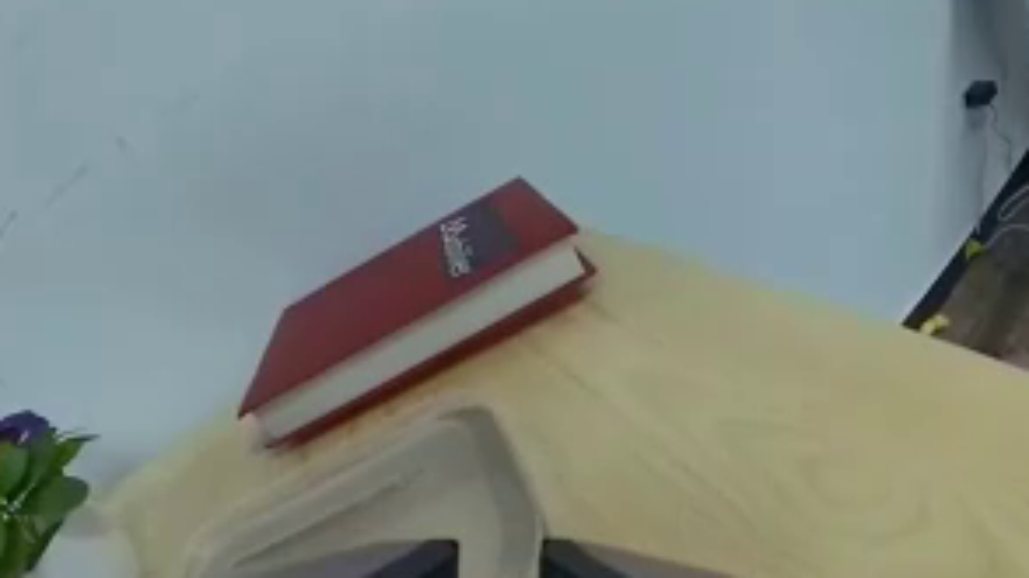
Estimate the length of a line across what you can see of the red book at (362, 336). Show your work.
Actual size ~ 24.4 cm
Opposite edges: (242, 402), (572, 223)
Apparent size = sqrt((572 - 242)**2 + (402 - 223)**2) = 375 px
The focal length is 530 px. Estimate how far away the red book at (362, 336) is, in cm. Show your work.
Depth = focal length * actual size / apparent size = 530 * 24.4 / 375 = 34.5 cm
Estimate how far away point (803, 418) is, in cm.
18.8
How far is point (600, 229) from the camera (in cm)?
57.2
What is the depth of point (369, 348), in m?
0.314
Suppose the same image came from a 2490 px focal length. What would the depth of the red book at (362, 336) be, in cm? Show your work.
Depth = focal length * actual size / apparent size = 2490 * 24.4 / 375 = 162.0 cm
